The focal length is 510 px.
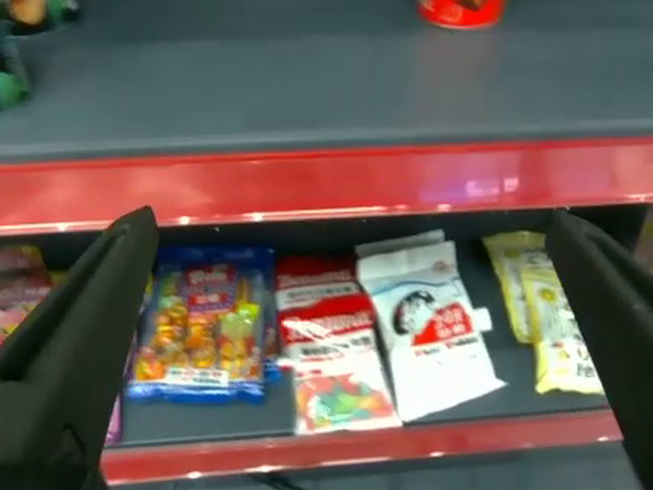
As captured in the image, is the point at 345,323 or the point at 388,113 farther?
the point at 345,323

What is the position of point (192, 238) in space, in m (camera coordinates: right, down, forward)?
(-0.197, -0.007, 0.732)

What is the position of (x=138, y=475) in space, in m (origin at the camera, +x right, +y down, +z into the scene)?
(-0.221, 0.270, 0.580)

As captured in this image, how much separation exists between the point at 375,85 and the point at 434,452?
1.533ft

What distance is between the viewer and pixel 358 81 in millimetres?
341

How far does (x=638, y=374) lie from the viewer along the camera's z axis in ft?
0.303

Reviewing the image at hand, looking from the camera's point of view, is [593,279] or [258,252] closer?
[593,279]

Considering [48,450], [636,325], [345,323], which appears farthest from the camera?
[345,323]

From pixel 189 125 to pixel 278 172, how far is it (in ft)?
0.205

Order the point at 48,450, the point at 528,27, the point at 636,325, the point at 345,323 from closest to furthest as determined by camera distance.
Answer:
the point at 48,450 < the point at 636,325 < the point at 528,27 < the point at 345,323

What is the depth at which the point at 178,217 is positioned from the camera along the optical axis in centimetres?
29.3

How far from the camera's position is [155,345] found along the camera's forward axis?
0.623 meters

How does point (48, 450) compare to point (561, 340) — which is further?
point (561, 340)

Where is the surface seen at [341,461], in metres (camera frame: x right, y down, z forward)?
(0.018, 0.262, 0.606)

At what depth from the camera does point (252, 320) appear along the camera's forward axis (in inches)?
25.76

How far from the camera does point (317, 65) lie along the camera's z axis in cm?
35.7

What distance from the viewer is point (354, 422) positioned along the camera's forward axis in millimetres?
593

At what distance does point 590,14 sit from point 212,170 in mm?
348

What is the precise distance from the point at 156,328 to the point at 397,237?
370 millimetres

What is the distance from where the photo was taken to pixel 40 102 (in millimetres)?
316

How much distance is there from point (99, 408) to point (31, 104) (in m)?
0.292

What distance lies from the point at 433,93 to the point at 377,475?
0.805 metres

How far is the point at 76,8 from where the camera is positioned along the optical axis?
0.401 m
